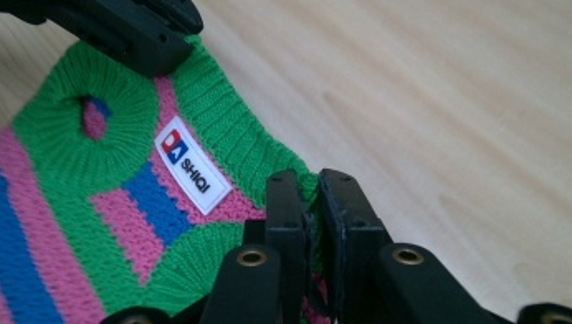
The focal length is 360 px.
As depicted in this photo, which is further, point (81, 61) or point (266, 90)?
point (266, 90)

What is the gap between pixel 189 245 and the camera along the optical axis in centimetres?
12.1

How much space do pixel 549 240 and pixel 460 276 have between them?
0.145 ft

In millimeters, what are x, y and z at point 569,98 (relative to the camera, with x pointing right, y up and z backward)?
(149, 33, -192)

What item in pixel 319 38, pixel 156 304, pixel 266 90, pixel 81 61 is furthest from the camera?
pixel 319 38

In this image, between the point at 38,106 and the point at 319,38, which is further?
the point at 319,38

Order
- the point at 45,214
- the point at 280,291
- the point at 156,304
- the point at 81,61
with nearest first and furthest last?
the point at 280,291 < the point at 156,304 < the point at 45,214 < the point at 81,61

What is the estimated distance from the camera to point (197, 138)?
13.4 cm

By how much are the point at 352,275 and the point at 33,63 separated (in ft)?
0.681

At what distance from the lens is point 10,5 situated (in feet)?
0.344

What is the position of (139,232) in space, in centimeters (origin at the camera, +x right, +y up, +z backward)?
(-5.2, -2.5, -12.5)

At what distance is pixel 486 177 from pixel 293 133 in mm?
92

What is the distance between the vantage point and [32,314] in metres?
0.099

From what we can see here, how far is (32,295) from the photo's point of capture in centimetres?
10.4

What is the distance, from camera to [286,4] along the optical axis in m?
0.224

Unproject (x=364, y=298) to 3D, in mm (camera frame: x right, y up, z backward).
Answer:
(16, -29, -74)

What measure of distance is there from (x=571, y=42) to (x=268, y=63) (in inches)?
6.96

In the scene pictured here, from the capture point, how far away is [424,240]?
150mm

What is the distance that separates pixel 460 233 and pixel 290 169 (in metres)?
0.089

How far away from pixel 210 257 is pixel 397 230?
8.0cm

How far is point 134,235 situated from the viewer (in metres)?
0.124

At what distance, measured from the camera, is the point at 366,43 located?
20.9cm
